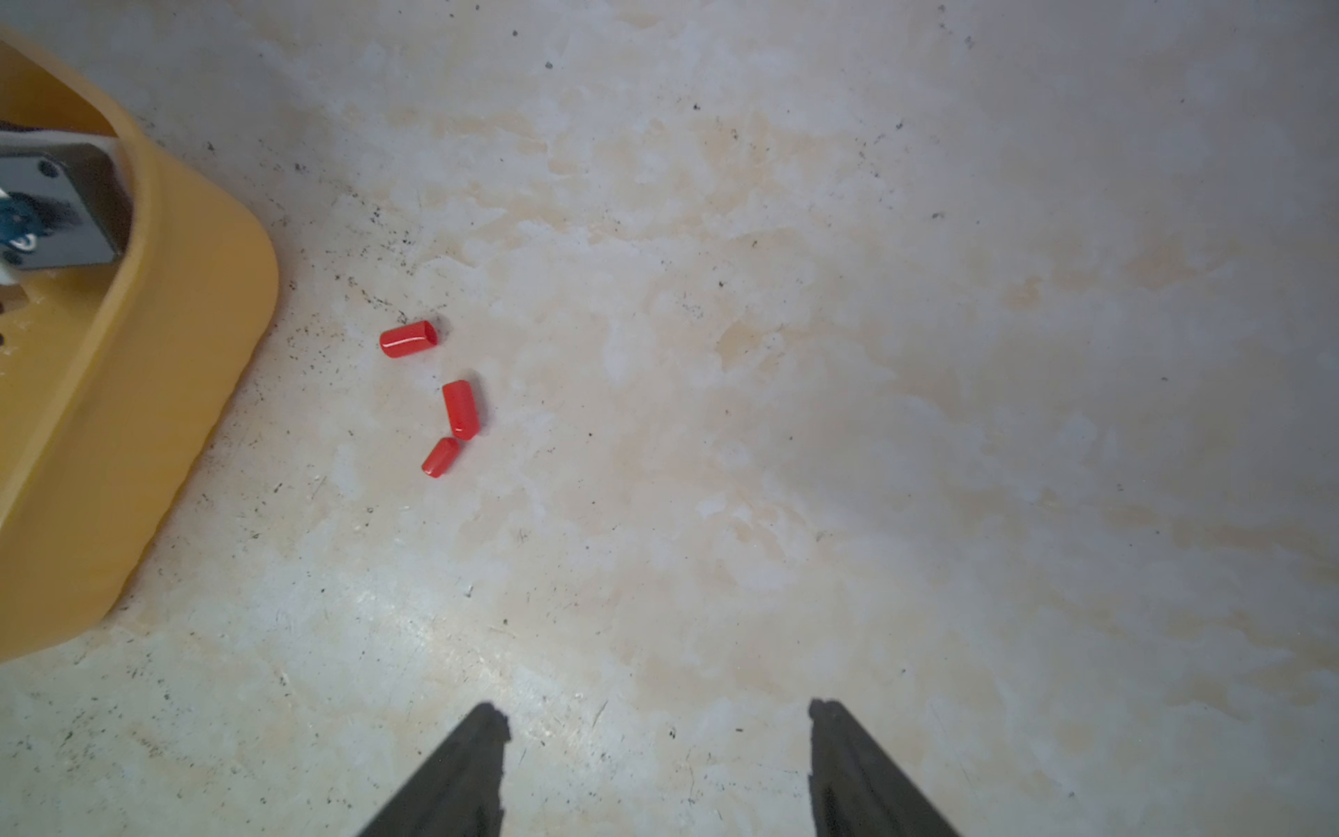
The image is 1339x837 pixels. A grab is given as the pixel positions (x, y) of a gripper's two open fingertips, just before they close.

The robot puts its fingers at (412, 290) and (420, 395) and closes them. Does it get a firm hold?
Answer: Yes

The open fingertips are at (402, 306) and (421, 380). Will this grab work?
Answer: Yes

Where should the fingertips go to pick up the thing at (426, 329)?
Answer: [[377, 356], [453, 329]]

